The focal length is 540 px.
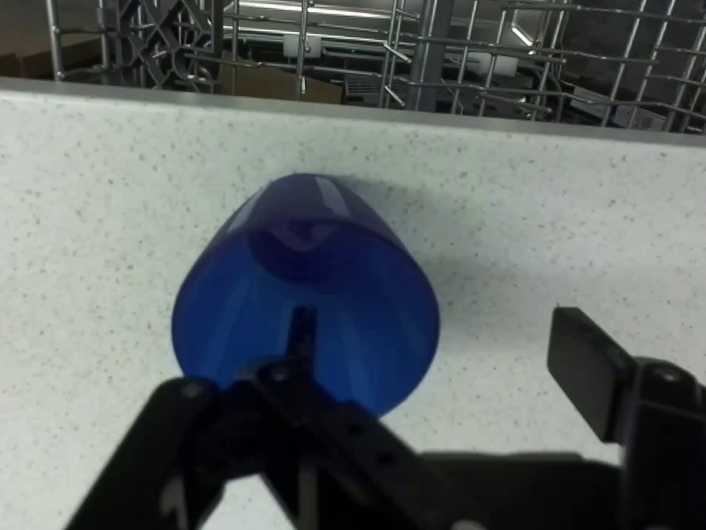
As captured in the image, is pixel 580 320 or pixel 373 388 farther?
pixel 373 388

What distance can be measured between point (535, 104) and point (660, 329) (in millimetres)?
300

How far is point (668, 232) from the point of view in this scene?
239 mm

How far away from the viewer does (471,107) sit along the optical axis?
0.50m

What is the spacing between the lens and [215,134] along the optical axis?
0.20 meters

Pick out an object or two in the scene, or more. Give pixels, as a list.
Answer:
- blue cup (371, 324)

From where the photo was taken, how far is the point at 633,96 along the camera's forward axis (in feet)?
1.66

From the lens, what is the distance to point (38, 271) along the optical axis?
22.0cm

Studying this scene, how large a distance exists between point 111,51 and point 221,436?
0.33 meters

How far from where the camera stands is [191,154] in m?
0.20

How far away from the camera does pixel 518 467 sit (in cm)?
9.5

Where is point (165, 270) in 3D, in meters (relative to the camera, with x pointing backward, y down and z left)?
(-0.226, 0.002, 0.080)

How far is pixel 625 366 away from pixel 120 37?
348 mm

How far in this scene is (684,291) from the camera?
0.834 ft

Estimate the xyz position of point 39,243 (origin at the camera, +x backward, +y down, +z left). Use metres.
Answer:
(-0.215, -0.009, 0.128)

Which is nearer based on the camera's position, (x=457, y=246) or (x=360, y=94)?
(x=457, y=246)

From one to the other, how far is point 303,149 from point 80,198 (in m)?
0.09

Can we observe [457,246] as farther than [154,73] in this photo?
No
